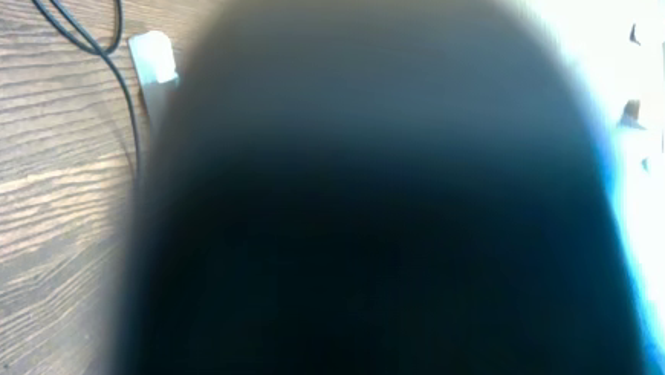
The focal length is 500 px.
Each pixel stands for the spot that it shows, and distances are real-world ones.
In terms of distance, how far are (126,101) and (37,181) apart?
0.567 feet

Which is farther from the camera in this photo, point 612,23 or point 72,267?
point 612,23

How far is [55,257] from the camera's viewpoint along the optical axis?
40.3 cm

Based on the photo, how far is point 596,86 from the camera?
90.9cm

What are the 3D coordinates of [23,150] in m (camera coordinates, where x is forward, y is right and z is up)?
(0.392, -0.239, 0.028)

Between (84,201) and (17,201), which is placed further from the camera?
(84,201)

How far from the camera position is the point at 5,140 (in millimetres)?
376

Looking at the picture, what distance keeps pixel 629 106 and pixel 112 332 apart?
0.92 meters

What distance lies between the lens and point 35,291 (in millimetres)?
375

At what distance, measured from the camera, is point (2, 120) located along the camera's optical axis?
37.7 centimetres

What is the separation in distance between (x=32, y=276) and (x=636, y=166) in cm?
97.7

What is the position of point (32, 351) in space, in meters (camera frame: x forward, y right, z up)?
(0.360, -0.220, -0.120)

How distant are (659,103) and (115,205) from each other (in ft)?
3.01

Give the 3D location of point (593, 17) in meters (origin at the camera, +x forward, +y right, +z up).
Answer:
(0.889, 0.467, 0.302)

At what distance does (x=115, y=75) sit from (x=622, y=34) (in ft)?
2.75

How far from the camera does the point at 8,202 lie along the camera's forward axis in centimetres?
36.7

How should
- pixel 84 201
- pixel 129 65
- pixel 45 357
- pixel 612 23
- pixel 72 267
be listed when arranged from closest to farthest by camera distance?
pixel 45 357
pixel 72 267
pixel 84 201
pixel 129 65
pixel 612 23

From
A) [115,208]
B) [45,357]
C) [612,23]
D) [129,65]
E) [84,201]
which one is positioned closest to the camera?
[45,357]

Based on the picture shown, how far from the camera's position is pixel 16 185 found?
378 mm

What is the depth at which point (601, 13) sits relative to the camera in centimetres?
88.6

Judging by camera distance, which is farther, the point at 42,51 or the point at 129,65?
the point at 129,65

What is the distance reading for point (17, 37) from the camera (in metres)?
0.41

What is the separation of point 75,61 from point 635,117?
2.973 ft
